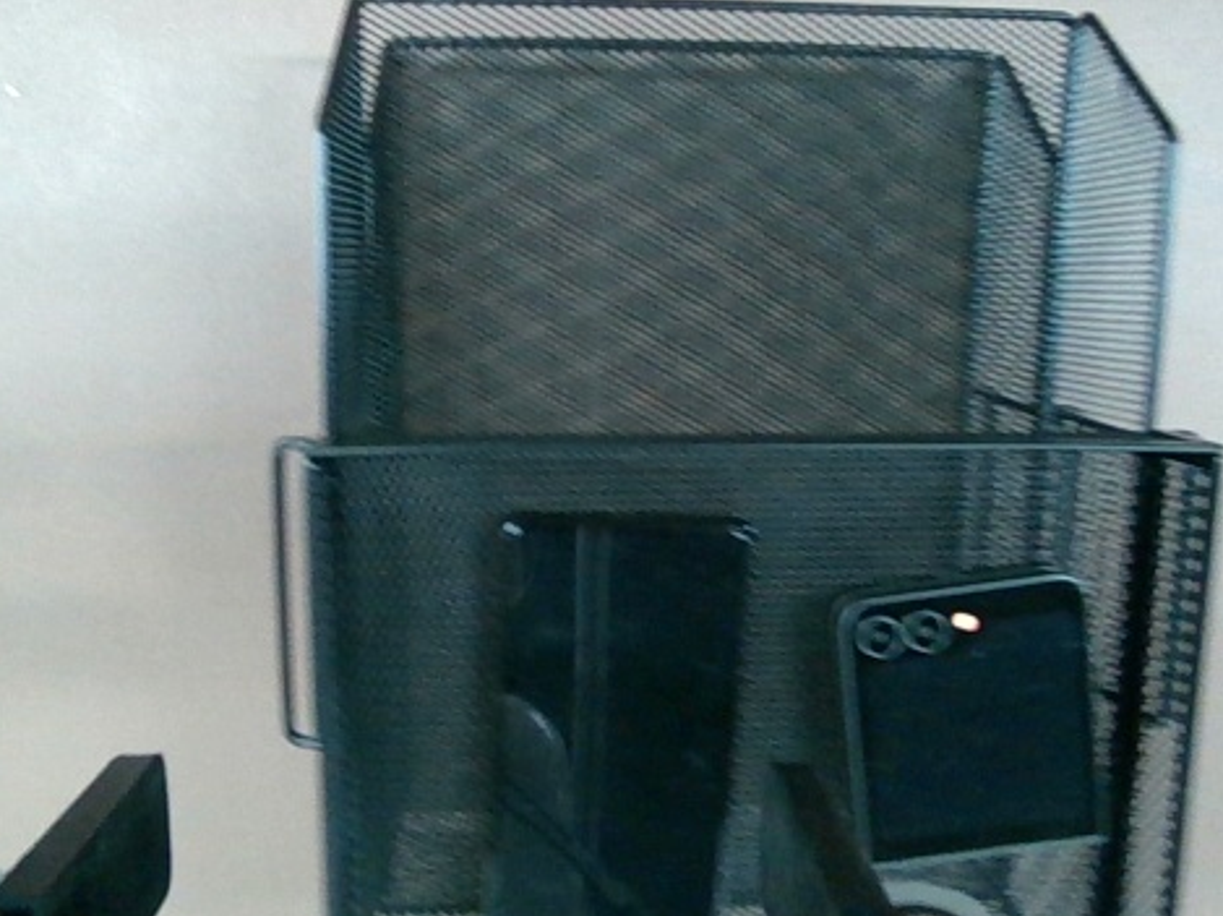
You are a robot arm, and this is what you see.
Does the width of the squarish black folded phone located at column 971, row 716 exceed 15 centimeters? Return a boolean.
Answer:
false
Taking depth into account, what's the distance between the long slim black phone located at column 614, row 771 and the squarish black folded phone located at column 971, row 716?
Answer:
approx. 10.4 centimeters
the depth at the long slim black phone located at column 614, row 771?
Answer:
approx. 29.5 centimeters
